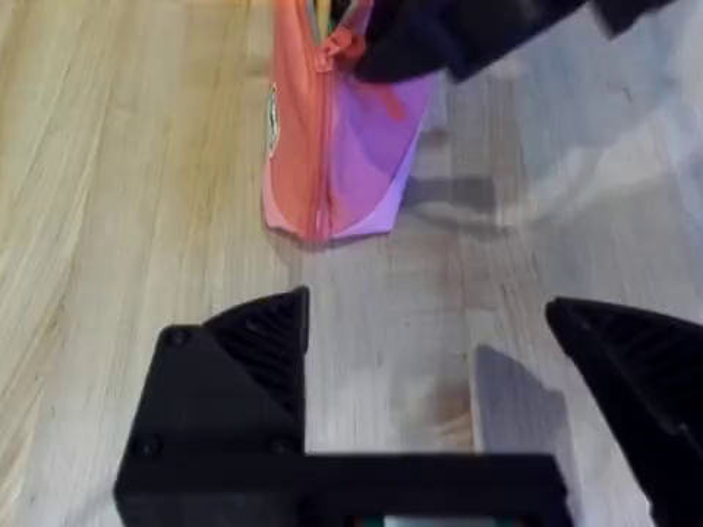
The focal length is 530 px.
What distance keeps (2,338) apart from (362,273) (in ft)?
0.681

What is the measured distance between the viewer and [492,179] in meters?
0.340

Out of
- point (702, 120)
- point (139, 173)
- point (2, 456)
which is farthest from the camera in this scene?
point (702, 120)

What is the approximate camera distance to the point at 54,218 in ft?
1.040

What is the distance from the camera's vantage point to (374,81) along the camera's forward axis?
9.39 inches

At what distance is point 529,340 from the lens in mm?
300

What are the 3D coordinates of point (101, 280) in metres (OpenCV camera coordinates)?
(-0.146, 0.010, 0.303)

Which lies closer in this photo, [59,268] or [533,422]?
[533,422]

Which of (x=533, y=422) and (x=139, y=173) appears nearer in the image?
(x=533, y=422)

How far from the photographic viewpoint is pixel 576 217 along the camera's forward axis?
33.1 cm

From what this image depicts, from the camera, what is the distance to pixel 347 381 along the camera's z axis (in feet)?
0.940

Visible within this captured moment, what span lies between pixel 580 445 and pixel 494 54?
198 mm

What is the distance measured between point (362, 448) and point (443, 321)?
8.2 centimetres

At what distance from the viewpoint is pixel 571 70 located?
1.232 ft

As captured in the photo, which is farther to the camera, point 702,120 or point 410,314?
point 702,120

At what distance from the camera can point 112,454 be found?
266 mm

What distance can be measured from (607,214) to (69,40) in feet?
1.252

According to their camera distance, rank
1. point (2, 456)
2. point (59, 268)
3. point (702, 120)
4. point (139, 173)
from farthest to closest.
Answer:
point (702, 120)
point (139, 173)
point (59, 268)
point (2, 456)

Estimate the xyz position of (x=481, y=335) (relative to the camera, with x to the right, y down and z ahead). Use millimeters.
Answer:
(71, 40, 300)

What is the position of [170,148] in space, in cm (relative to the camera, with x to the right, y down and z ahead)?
(-11.8, -7.5, 34.0)

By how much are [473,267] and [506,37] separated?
0.151 metres

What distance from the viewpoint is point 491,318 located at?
30.4cm

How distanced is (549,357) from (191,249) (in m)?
0.212
